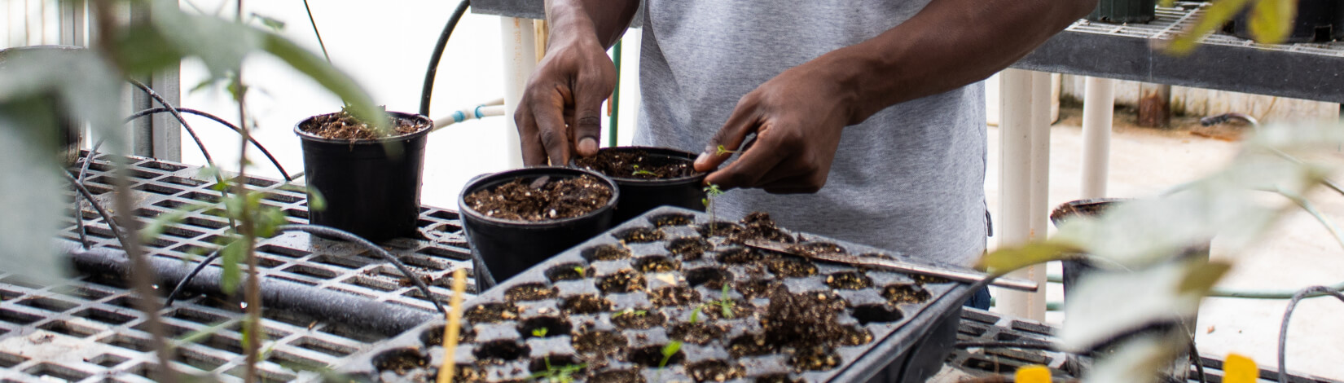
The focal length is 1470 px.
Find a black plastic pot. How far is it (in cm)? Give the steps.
Pixel: (529, 235)
Opposite edges: (468, 239), (618, 199)
Span in pixels = √((618 − 468)² + (239 − 199)²) = 155 px
Physical span ≈ 15.5 cm
Depth = focal length × physical span / span in pixels = 1470 × 15.5 / 155 = 147.0 cm
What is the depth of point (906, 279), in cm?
139.0
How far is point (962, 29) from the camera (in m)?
1.754
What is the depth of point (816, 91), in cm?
169.0
